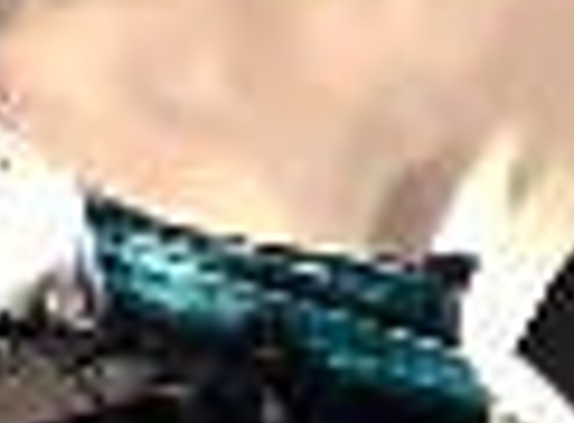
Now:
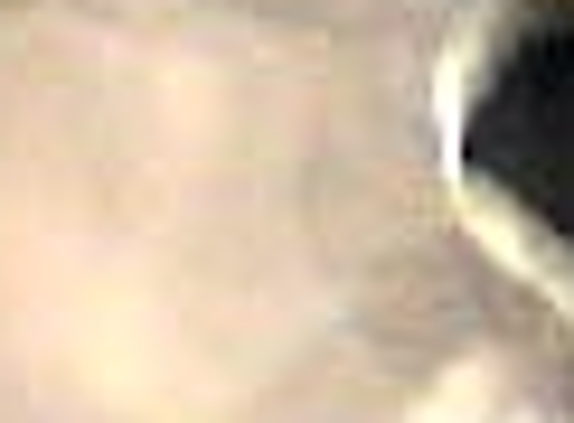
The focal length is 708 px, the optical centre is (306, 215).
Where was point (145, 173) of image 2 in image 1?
out of view
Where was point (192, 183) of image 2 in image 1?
out of view
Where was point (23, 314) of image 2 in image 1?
out of view
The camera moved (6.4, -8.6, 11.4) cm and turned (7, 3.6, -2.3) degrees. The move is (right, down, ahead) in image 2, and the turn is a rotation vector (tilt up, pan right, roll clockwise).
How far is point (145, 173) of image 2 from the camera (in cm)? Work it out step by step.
Same point in image 1: out of view, so can't triangulate
Depth ≈ 13.4 cm
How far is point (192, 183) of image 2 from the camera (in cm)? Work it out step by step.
Same point in image 1: out of view, so can't triangulate
Depth ≈ 12.9 cm
